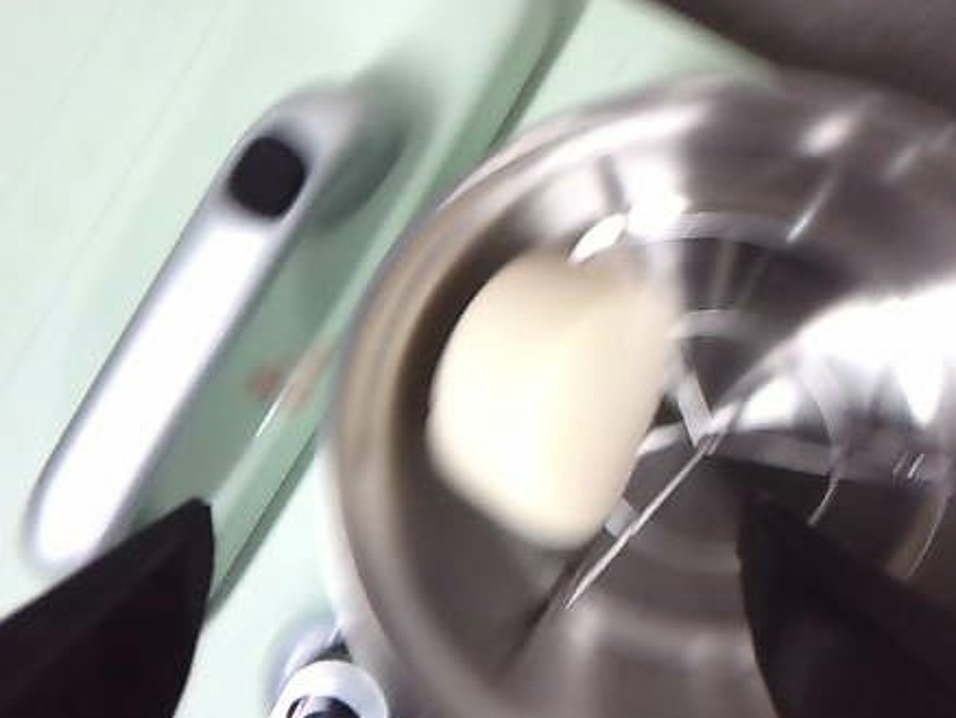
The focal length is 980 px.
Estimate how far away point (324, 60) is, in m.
0.243
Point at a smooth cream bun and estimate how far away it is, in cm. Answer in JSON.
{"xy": [546, 396], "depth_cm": 20.3}
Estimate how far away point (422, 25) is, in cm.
23.9
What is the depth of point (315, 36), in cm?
24.4
